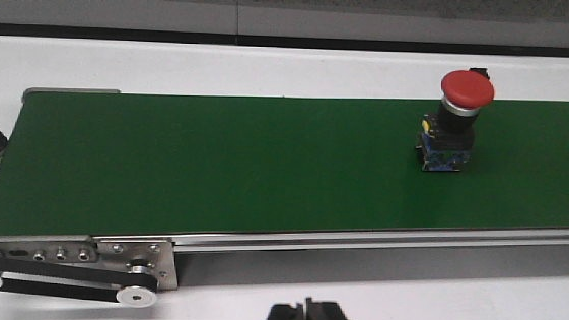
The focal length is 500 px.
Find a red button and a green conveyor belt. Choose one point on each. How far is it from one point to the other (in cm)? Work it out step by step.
Red button: pixel (467, 88), depth ≈ 36.2 cm
Green conveyor belt: pixel (96, 163), depth ≈ 37.7 cm
Difference in the image plane ≈ 27.9 cm
Depth difference = 37.7 - 36.2 = 1.5 cm
Total distance = sqrt(difference in the image plane^2 + depth difference^2) = sqrt(27.9^2 + 1.5^2) = 27.9 cm
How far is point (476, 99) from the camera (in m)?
0.36
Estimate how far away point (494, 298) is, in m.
0.42
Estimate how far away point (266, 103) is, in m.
0.44
